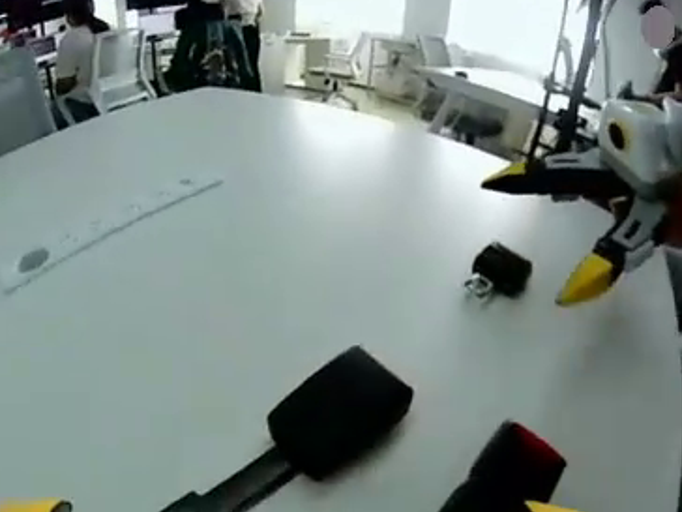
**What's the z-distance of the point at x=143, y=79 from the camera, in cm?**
about 205.6 centimetres

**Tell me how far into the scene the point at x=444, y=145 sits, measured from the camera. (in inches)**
about 27.1 inches

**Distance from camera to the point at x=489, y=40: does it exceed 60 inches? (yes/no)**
yes

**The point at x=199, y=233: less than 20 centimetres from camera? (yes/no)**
no

